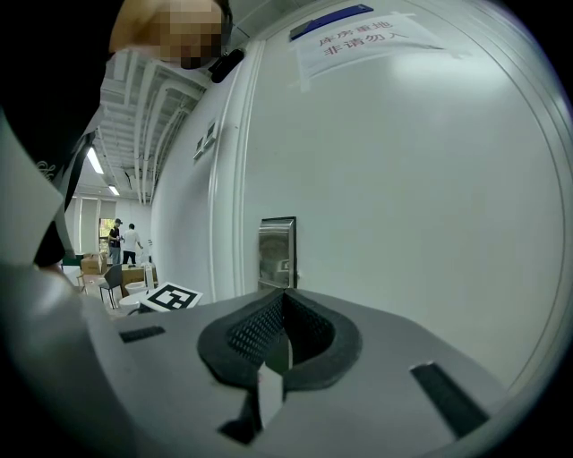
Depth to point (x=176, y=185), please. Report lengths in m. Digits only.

0.750

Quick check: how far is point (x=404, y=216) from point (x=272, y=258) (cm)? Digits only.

18.6

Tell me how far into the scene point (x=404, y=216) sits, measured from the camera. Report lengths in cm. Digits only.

11.9

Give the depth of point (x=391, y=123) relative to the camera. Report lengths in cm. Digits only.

12.2

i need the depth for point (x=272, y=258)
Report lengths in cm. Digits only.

21.0

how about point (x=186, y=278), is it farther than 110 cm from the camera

no

